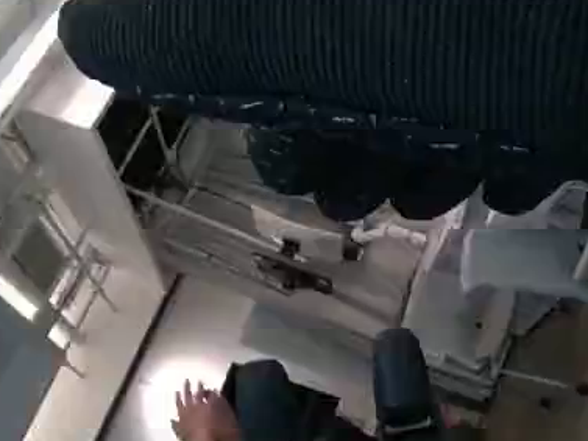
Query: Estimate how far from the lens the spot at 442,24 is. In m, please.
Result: 0.072 meters or so.
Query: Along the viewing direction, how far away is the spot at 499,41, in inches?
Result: The depth is 2.7 inches.
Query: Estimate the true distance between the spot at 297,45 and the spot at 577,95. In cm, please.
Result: Around 3.4 centimeters, point to point.
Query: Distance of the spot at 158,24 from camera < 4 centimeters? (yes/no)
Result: no
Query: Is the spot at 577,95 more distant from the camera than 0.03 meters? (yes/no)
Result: yes
